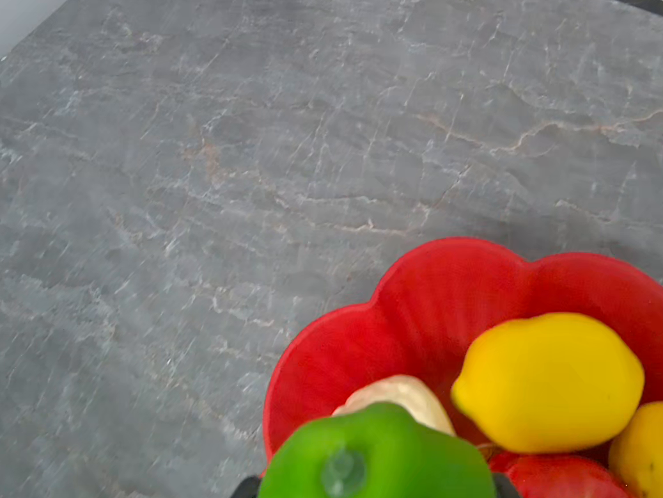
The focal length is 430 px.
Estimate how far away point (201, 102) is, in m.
0.369
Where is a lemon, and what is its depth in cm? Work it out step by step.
Pixel: (548, 386)
Edge pixels: (452, 388), (643, 377)
Size in the image = √((643 - 452)² + (388 - 377)²) = 191 px
True size ≈ 8.5 cm
Depth = focal length × true size / size in the image = 430 × 8.5 / 191 = 19.1 cm
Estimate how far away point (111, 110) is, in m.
0.380
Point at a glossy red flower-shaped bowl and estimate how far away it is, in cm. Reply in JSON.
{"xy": [459, 284], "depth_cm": 23.8}
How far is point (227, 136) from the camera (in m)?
0.351
